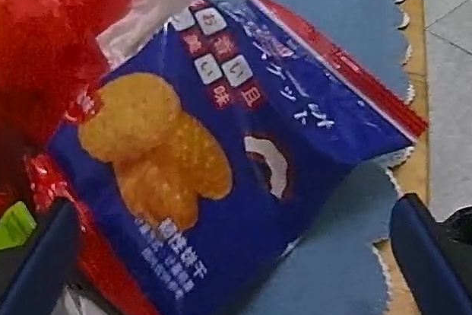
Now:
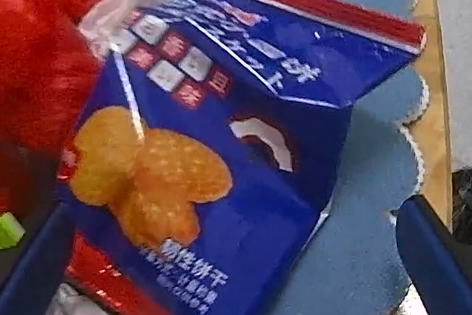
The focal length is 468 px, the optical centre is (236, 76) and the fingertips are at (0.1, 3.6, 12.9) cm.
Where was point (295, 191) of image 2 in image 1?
[277, 217]
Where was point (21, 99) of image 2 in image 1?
[39, 101]
